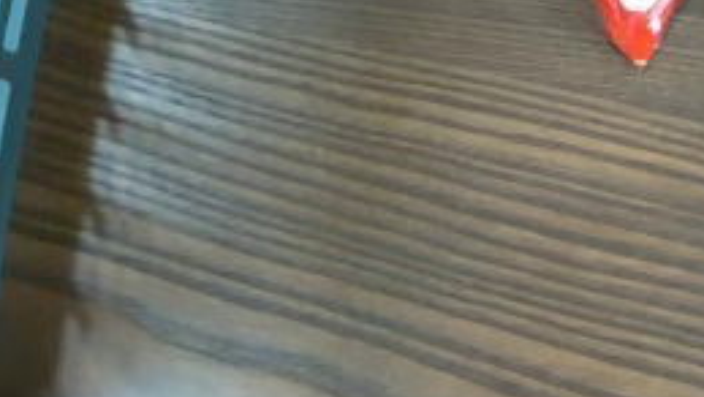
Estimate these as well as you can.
distance camera the spot at column 591, row 36
In m, please. Just the number.
0.328
How far off is the spot at column 414, row 270 from whoever took this picture in m? Just the number.
0.332
Roughly how far is the spot at column 436, row 101 from the spot at column 536, row 316 in the actual scene in m? Just the number.
0.088
